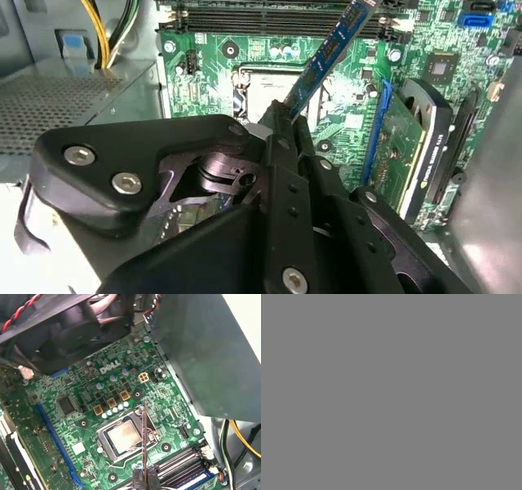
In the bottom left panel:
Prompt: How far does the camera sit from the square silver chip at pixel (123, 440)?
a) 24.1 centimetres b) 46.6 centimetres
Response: a

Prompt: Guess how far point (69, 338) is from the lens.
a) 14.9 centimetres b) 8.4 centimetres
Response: a

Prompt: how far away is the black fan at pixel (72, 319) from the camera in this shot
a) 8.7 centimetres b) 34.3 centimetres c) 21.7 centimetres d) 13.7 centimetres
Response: d

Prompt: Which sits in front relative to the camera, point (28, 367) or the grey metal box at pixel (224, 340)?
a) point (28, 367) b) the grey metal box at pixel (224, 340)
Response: b

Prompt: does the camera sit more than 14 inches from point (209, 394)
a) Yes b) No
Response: b

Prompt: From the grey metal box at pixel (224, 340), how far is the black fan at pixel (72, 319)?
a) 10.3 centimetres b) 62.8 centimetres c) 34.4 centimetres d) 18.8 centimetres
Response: a

